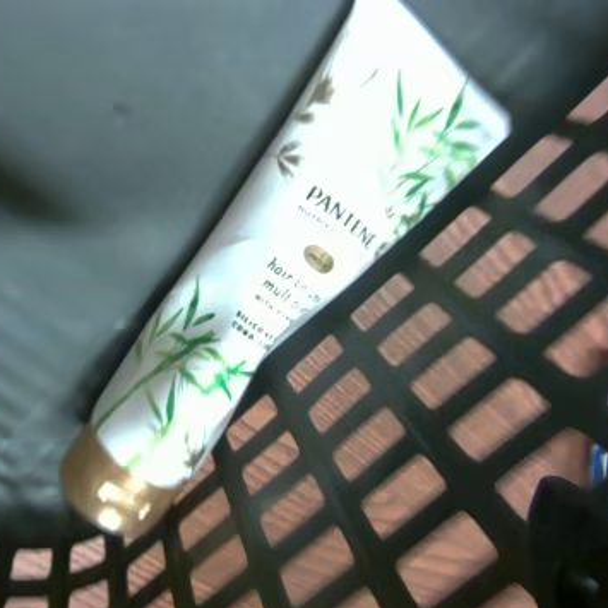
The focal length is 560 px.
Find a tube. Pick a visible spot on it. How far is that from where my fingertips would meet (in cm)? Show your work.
Where the fingertips would meet: pixel (219, 506), depth ≈ 9.5 cm
Tube: pixel (391, 129), depth ≈ 18.9 cm
Forward = object depth - fingertip depth = 18.9 - 9.5 = 9.4 cm
Right of the fingertips ≈ 5.7 cm
Down from the fingertips ≈ -9.5 cm
Distance = √(forward² + right² + down²) = √(9.4² + 5.7² + (-9.5)²) = 14.5 cm
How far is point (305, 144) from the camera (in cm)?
18.8
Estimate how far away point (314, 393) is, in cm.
21.6
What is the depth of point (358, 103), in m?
0.185
